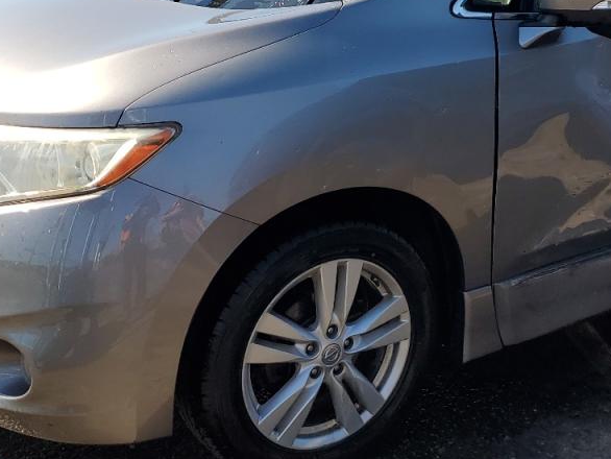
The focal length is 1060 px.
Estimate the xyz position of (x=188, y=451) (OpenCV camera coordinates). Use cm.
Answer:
(-35, 67, 335)

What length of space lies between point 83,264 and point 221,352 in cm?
45

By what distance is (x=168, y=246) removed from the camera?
262cm

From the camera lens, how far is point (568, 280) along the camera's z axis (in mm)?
3373

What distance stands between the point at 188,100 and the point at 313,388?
91 centimetres

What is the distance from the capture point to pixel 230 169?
267cm

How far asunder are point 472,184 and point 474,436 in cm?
86

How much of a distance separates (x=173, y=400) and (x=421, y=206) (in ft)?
2.85

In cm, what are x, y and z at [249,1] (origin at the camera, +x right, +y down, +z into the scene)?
(-17, -68, 320)

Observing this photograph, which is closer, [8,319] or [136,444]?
[8,319]

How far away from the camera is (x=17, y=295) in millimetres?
2637

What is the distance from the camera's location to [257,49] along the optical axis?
2792 mm

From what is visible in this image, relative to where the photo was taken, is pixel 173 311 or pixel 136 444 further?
pixel 136 444

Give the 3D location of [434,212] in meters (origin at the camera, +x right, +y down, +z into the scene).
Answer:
(0.37, -0.05, 3.07)

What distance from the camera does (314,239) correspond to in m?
2.85

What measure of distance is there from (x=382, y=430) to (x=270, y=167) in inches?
38.0

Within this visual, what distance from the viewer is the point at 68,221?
102 inches

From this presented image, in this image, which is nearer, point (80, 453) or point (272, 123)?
point (272, 123)

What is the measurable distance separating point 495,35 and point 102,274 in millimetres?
1316

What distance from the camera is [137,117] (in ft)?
8.62

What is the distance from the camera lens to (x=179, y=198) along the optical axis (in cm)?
262
